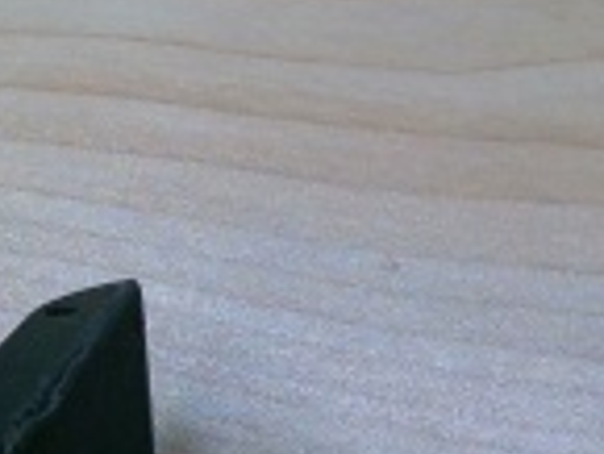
pixel (451, 339) z-depth ... 111 mm
pixel (93, 114) distance to camera ... 135 mm
camera range to pixel (531, 331) ... 111 mm
